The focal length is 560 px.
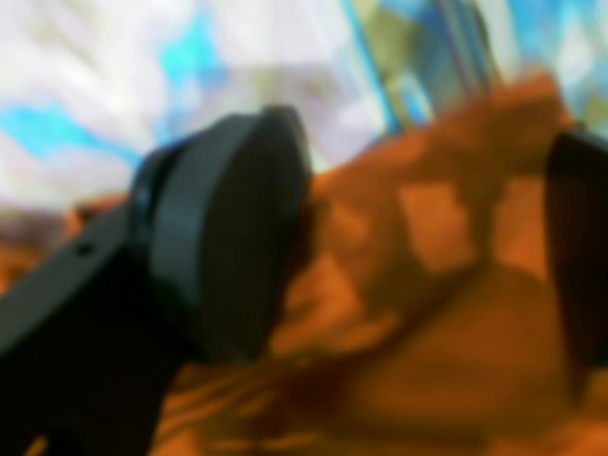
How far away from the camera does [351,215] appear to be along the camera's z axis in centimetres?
12.8

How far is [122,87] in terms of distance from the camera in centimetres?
12.0

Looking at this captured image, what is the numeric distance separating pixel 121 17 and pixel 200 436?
103mm

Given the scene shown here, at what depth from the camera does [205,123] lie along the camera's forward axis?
12.3cm

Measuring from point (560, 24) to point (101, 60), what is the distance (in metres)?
0.10

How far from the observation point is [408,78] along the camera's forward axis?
118 millimetres

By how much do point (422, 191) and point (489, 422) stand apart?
0.239ft

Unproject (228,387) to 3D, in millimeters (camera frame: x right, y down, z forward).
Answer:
(-18, 40, 148)

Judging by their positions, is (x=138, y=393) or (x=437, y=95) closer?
(x=138, y=393)

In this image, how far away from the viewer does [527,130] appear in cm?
12.1

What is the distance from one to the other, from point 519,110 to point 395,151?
3.0 centimetres

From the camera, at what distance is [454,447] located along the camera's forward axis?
0.511 feet

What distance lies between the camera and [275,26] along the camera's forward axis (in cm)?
11.4

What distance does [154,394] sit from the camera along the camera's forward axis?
0.09m

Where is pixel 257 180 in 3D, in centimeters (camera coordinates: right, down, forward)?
(-0.7, -0.8, 9.5)

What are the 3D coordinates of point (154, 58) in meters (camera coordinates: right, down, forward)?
(-0.029, -0.034, 0.118)

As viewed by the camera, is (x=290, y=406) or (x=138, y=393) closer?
(x=138, y=393)

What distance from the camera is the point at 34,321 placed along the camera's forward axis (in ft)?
0.23

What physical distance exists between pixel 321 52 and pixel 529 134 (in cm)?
5.0

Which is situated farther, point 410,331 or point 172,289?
point 410,331
